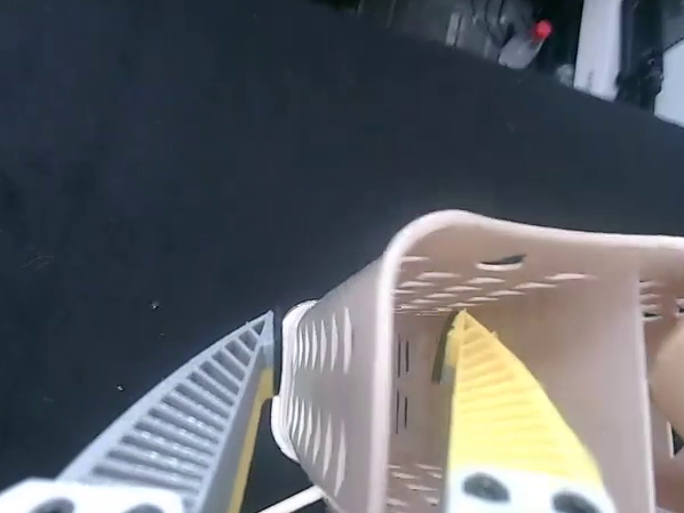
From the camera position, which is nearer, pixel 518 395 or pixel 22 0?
pixel 518 395

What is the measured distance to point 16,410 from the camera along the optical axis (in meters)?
0.214

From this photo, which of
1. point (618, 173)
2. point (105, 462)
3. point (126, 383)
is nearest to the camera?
point (105, 462)

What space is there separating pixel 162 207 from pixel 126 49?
0.265 ft

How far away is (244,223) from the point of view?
24.6 cm

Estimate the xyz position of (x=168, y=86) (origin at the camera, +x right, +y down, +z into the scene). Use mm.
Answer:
(-84, -83, 250)

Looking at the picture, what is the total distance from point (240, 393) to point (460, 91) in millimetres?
237

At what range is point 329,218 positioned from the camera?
256 millimetres

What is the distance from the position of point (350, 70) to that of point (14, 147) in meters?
0.165

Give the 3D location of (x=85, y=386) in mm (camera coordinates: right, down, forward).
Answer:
(-108, 55, 220)

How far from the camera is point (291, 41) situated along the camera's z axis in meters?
0.268

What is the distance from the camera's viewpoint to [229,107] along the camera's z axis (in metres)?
0.255

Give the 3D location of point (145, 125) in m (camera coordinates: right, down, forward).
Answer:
(-0.093, -0.062, 0.244)

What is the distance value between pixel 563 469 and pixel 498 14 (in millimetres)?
1159

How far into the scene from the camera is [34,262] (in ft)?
0.736

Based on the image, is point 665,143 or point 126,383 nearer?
point 126,383

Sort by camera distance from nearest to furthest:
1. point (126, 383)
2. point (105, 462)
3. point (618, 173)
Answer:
point (105, 462) < point (126, 383) < point (618, 173)

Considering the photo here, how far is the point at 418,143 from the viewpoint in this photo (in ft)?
0.906

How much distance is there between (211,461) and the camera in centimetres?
8.6

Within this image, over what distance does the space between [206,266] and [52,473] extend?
0.105 m

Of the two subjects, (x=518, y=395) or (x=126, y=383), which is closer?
(x=518, y=395)

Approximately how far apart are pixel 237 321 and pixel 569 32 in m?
1.104

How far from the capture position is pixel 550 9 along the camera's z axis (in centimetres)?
107.5
